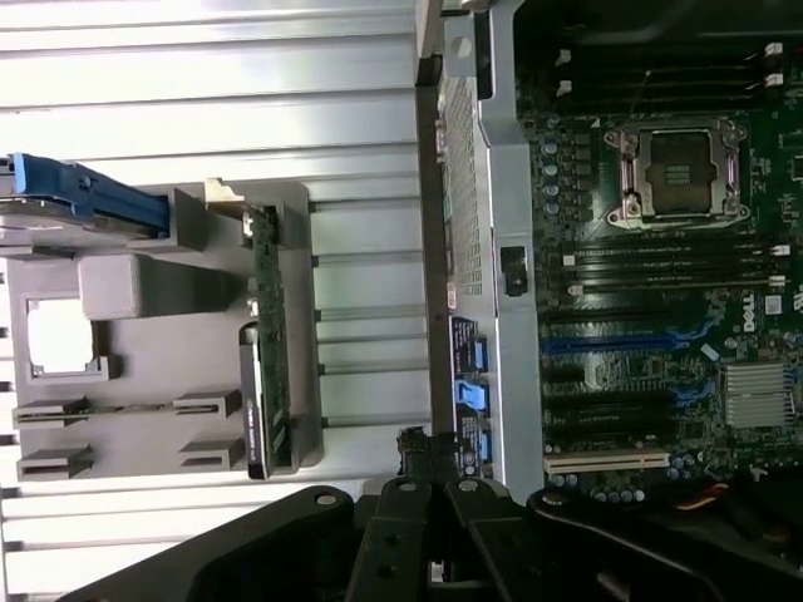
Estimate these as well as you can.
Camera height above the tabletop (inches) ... 14.2
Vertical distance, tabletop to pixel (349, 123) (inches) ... 0.0
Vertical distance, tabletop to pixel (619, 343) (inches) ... 0.7
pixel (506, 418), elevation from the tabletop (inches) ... 6.5
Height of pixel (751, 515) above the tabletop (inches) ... 2.9
